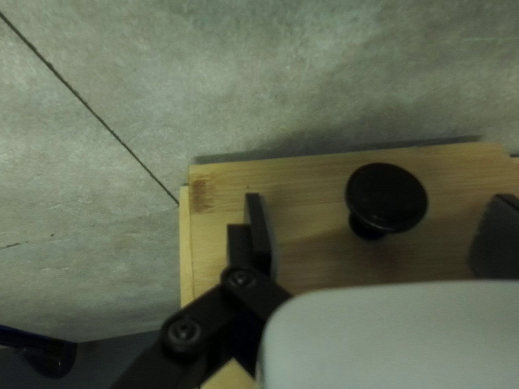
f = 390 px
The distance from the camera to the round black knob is 0.15 m.
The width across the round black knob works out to 0.03 m.
